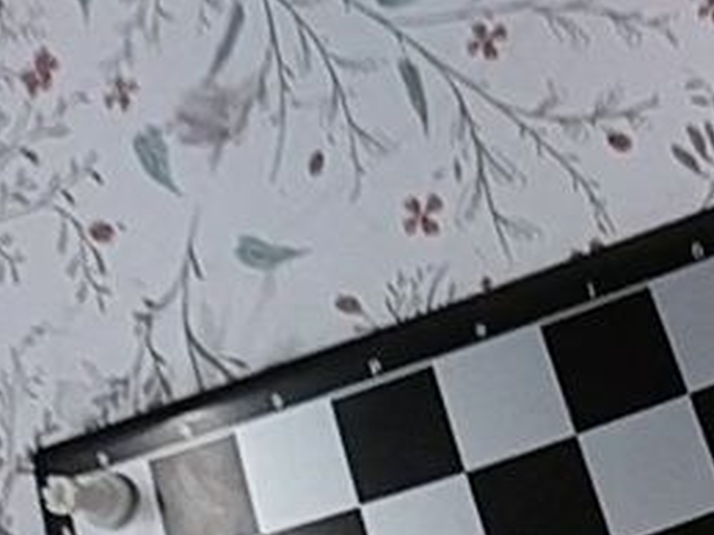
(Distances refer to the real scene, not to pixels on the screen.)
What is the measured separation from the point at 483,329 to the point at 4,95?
0.753 ft

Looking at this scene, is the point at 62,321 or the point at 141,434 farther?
the point at 62,321

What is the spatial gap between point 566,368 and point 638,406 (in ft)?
0.072

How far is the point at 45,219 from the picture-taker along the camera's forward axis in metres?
0.342

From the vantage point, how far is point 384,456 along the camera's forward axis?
0.257 m

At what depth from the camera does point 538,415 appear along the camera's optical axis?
9.65 inches

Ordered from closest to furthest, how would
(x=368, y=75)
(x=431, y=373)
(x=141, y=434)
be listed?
(x=431, y=373)
(x=141, y=434)
(x=368, y=75)

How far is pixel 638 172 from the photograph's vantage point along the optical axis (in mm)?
270

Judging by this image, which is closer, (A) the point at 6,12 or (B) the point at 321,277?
(B) the point at 321,277

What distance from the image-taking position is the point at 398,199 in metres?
0.294

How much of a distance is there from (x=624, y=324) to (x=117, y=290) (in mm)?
173

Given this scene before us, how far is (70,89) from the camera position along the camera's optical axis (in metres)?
0.355

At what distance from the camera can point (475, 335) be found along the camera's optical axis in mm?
257

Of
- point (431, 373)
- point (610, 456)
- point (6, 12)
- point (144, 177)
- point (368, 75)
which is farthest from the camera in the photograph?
point (6, 12)

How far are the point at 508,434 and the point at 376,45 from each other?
14.1 cm

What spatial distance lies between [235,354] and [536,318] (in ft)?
0.330

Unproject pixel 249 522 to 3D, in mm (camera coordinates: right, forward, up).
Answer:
(-32, 266, -73)

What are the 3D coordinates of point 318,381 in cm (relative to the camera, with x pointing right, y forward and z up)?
(-1.1, 26.9, -3.3)

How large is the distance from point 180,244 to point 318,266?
52mm

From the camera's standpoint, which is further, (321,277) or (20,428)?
(20,428)

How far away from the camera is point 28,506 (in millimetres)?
312

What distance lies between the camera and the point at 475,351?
255 mm

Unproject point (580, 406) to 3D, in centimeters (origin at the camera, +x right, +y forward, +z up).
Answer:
(5.8, 24.2, -3.7)
